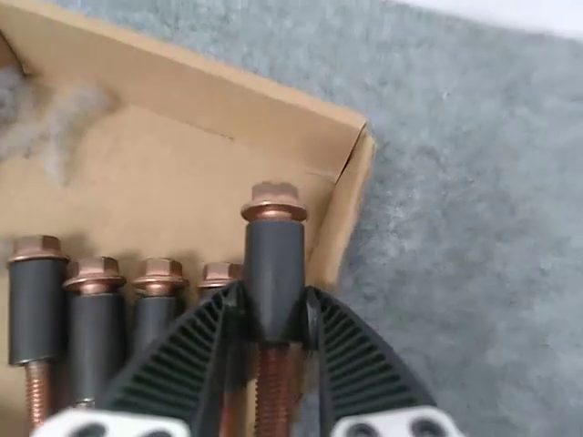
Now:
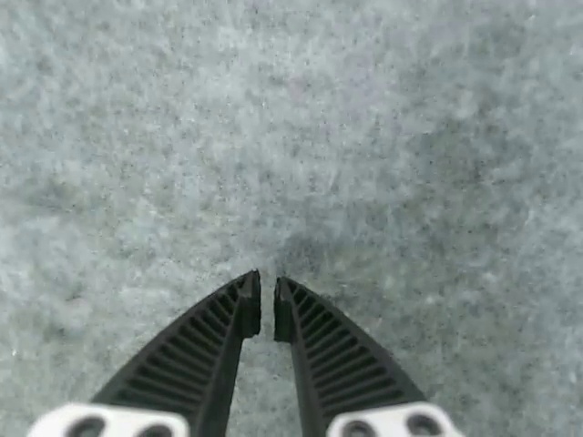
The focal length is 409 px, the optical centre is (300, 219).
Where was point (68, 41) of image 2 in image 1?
out of view
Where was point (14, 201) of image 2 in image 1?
out of view
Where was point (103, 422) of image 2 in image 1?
on the gripper
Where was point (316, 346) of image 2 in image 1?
on the gripper
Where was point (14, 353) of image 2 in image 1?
out of view
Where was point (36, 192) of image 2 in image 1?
out of view
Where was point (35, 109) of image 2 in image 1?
out of view
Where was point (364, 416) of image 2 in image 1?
on the gripper
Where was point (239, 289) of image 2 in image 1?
on the gripper
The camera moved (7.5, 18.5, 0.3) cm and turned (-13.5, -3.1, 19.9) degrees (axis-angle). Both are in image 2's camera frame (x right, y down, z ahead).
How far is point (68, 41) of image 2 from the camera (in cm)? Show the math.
Match in image 1: out of view, so can't triangulate
Depth by eye: about 15.2 cm
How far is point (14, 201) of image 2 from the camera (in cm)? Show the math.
Match in image 1: out of view, so can't triangulate
Depth by eye: about 14.6 cm
